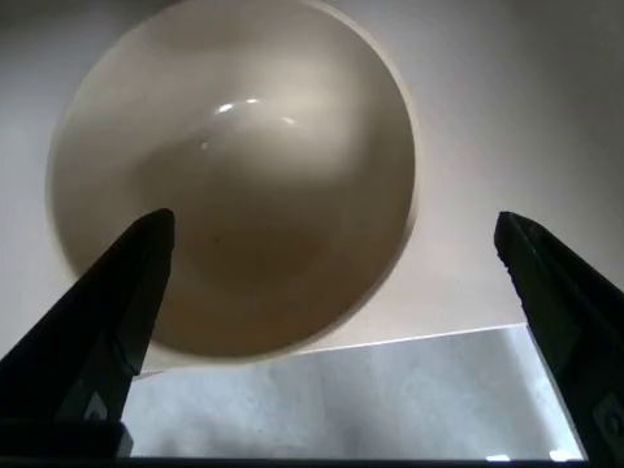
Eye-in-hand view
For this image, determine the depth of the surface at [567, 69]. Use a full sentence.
The surface at [567, 69] has a depth from the camera of 21.4 cm.
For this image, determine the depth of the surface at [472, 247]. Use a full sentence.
The surface at [472, 247] has a depth from the camera of 21.8 cm.
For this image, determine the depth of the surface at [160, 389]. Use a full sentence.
The surface at [160, 389] has a depth from the camera of 66.4 cm.
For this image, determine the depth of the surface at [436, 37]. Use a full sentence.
The surface at [436, 37] has a depth from the camera of 22.0 cm.
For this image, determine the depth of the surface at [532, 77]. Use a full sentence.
The surface at [532, 77] has a depth from the camera of 21.7 cm.
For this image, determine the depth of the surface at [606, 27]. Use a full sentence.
The surface at [606, 27] has a depth from the camera of 20.8 cm.
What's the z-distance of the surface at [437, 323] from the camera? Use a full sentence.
The surface at [437, 323] sits 21.9 cm from the camera.
